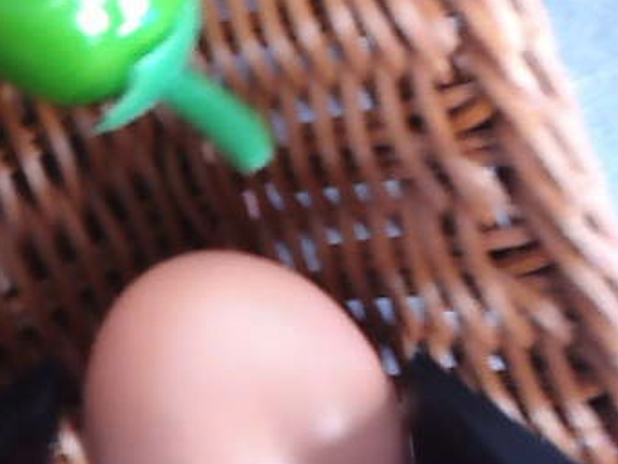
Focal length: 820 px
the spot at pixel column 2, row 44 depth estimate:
9.3 centimetres.
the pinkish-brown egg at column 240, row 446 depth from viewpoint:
9.8 centimetres.
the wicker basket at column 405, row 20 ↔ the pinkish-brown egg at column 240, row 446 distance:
5.8 centimetres.
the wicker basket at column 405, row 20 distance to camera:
10.8 centimetres.
